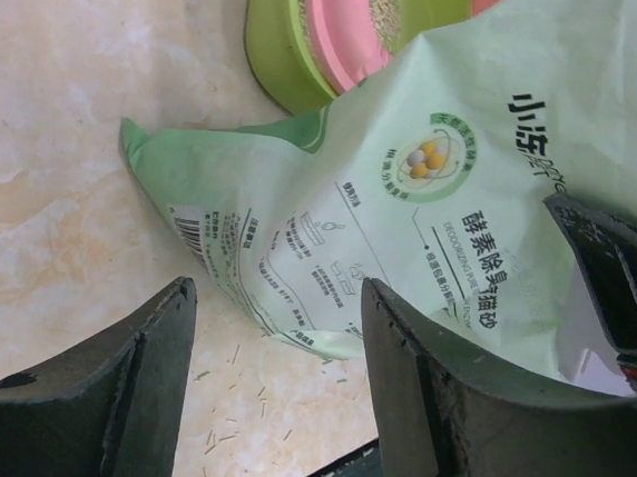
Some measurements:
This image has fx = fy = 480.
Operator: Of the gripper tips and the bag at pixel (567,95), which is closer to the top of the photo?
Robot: the bag at pixel (567,95)
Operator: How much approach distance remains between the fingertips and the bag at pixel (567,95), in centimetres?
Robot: 8.3
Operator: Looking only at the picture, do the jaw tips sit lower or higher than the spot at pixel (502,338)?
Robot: higher
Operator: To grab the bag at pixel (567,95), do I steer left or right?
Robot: right
